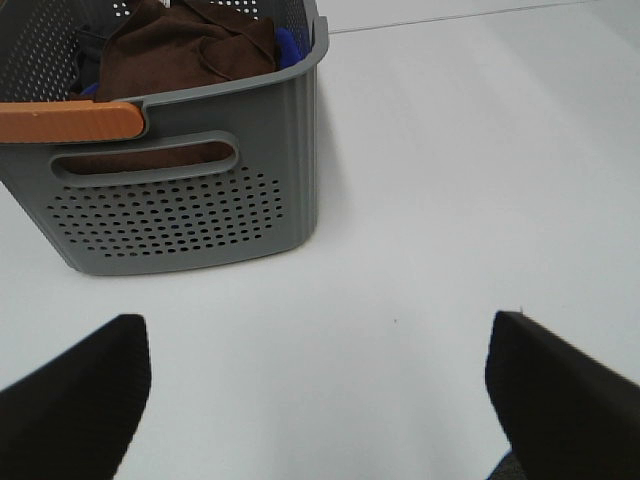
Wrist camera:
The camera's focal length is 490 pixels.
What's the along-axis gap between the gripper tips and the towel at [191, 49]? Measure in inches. 16.8 in
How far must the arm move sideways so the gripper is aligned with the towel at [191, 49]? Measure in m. left 0.121 m
